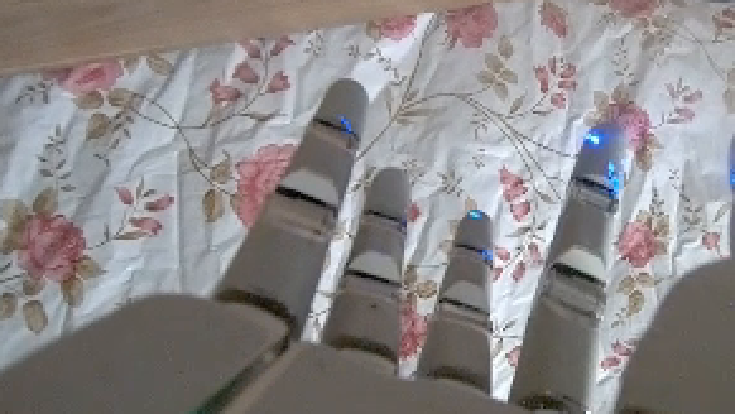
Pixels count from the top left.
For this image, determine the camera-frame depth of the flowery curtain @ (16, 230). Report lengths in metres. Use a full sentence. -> The flowery curtain @ (16, 230) appears at a camera distance of 0.600 metres.
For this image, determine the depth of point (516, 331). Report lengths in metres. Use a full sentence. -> Point (516, 331) appears at a camera distance of 0.570 metres.
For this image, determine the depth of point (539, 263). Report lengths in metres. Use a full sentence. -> Point (539, 263) appears at a camera distance of 0.581 metres.
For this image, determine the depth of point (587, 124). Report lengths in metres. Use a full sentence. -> Point (587, 124) appears at a camera distance of 0.598 metres.
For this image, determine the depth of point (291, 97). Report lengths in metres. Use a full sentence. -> Point (291, 97) appears at a camera distance of 0.615 metres.
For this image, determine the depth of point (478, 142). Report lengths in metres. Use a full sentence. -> Point (478, 142) appears at a camera distance of 0.601 metres.
